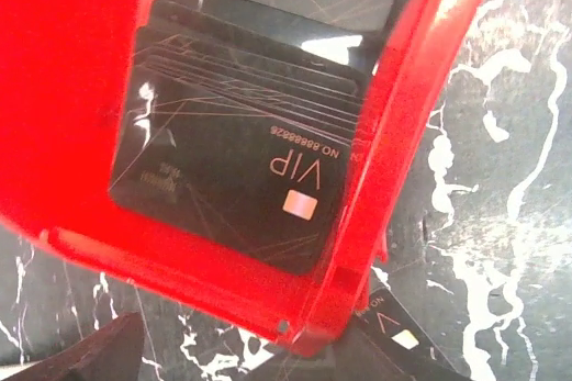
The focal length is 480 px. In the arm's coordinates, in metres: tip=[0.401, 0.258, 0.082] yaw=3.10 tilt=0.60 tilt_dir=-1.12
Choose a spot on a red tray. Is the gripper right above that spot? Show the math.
Red tray: at (42, 57)
Where the gripper would land: (248, 305)
Offset right in the picture ≈ -0.061 m
Offset up in the picture ≈ 0.079 m
Picture right, in the arm's axes = (cos(yaw), sin(yaw)) = (cos(3.10), sin(3.10)) = (-0.999, 0.042)
Picture up, in the arm's axes = (-sin(yaw), cos(yaw)) = (-0.042, -0.999)
Move = offset right × picture right + offset up × picture up = -0.061 × (-0.999, 0.042) + 0.079 × (-0.042, -0.999) = (0.058, -0.081) m
Goal = tip + move = (0.401, 0.258) + (0.058, -0.081) = (0.459, 0.177) m
Distance to move = √(0.058² + (-0.081)²) = 0.100 m
Lined up (within 0.02 m)? 0.100 ≥ 0.02, so no
